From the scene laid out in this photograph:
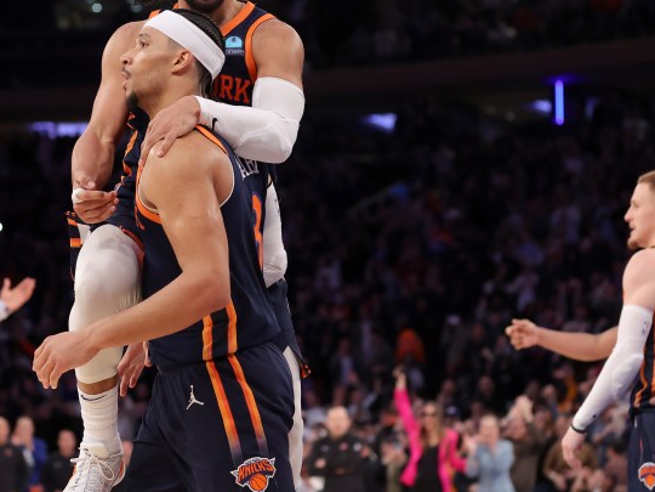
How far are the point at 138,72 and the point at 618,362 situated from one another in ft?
9.55

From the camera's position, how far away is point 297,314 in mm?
21885

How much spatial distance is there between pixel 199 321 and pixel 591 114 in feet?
67.5

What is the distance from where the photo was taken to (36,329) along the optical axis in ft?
75.9

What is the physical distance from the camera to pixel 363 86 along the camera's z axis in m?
25.4

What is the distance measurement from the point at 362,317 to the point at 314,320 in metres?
0.73

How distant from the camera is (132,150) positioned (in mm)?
5239

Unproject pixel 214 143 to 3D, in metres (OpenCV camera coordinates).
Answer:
(-0.35, -0.32, 4.44)

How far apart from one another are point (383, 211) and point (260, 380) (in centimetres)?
1924

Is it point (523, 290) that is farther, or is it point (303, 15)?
point (303, 15)

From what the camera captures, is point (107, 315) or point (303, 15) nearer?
point (107, 315)

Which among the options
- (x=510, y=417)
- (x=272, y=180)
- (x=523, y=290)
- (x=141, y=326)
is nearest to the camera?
(x=141, y=326)

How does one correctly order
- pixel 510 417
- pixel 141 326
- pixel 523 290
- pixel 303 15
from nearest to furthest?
pixel 141 326 → pixel 510 417 → pixel 523 290 → pixel 303 15

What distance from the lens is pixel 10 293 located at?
10.1 metres

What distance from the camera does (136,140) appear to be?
5.30m

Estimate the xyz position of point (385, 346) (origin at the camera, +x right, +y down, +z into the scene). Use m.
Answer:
(0.80, 1.40, 20.00)

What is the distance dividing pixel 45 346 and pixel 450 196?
1918 centimetres

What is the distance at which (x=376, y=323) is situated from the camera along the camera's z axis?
20.6 m

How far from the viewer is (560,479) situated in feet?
48.9

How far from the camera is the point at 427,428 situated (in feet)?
50.7

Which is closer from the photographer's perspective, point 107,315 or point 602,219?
point 107,315

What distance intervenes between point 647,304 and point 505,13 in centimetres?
1796

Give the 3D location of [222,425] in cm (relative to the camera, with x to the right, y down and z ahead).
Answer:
(-33, 57, 453)
